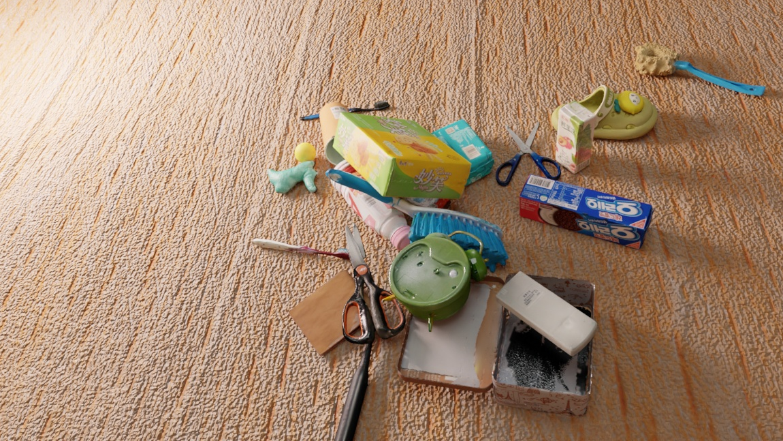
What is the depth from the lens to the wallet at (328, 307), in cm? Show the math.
Opposite edges: (296, 324), (354, 281)
Physical size parallel to the image plane ≈ 11.3 cm
Apparent size = sqrt((354 - 296)^2 + (324 - 281)^2) = 72 px
Focal length ≈ 620 px
Depth = focal length * physical size / apparent size = 620 * 11.3 / 72 = 97.3 cm
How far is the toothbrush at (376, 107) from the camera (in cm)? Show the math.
Opposite edges: (302, 120), (389, 104)
Physical size parallel to the image plane ≈ 18.2 cm
Apparent size = sqrt((389 - 302)^2 + (120 - 104)^2) = 88 px
Depth = focal length * physical size / apparent size = 620 * 18.2 / 88 = 128.2 cm
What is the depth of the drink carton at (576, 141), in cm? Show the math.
Opposite edges: (577, 101), (575, 173)
Physical size parallel to the image plane ≈ 12.4 cm
Apparent size = sqrt((577 - 575)^2 + (173 - 101)^2) = 72 px
Depth = focal length * physical size / apparent size = 620 * 12.4 / 72 = 106.8 cm
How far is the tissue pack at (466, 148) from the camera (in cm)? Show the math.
Opposite edges: (449, 124), (484, 176)
Physical size parallel to the image plane ≈ 11.6 cm
Apparent size = sqrt((484 - 449)^2 + (176 - 124)^2) = 63 px
Depth = focal length * physical size / apparent size = 620 * 11.6 / 63 = 114.2 cm
